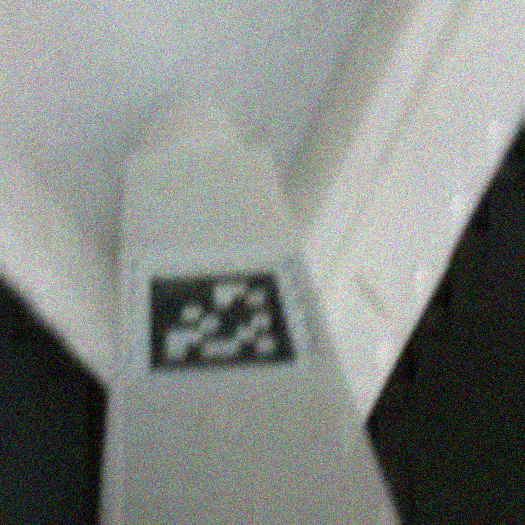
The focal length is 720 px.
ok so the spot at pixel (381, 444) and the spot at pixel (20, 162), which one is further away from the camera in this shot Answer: the spot at pixel (381, 444)
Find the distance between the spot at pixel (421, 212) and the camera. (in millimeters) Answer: 167 mm
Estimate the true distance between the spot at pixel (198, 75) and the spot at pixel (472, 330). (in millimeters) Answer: 87 mm
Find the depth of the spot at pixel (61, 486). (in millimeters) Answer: 195 mm
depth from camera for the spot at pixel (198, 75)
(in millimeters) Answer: 181 mm
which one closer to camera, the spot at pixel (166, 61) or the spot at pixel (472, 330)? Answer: the spot at pixel (166, 61)
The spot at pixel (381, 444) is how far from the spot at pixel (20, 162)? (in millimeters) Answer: 109 mm
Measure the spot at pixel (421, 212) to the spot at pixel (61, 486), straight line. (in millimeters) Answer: 104 mm
